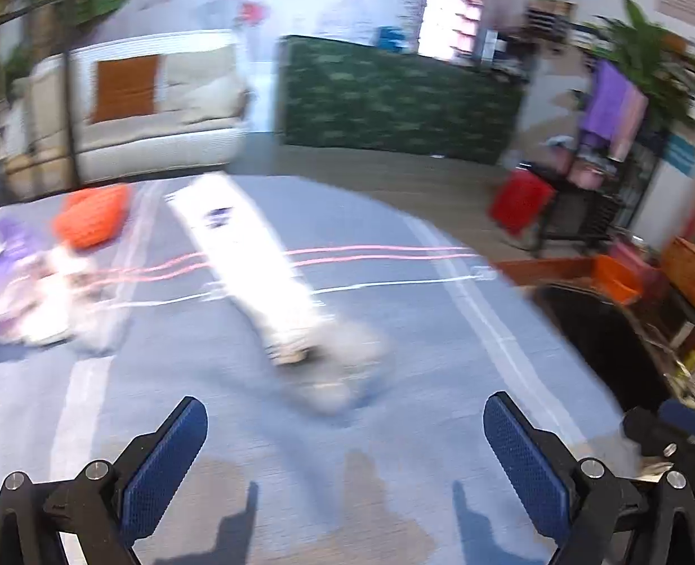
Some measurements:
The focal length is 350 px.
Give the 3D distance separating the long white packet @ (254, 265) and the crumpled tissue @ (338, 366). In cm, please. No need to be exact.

Close to 11 cm.

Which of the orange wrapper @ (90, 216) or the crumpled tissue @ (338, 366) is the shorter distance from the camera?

The crumpled tissue is nearer the lens.

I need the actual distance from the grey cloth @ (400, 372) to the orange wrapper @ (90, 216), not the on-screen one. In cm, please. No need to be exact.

Close to 32 cm.

